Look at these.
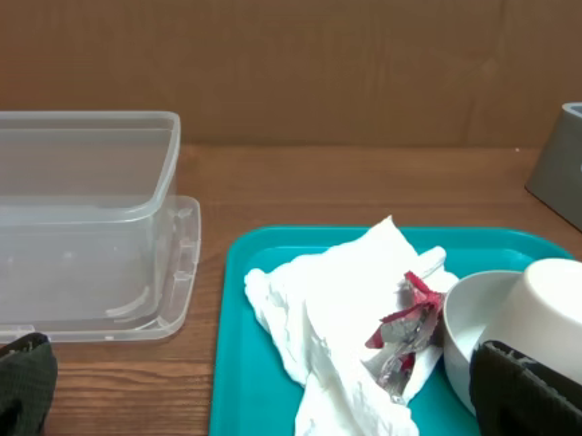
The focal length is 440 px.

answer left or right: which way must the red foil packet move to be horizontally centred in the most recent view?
Left
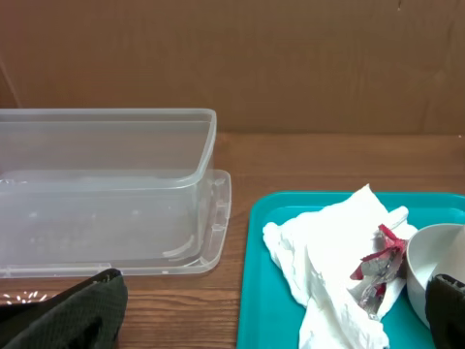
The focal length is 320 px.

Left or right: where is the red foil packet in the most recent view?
Right
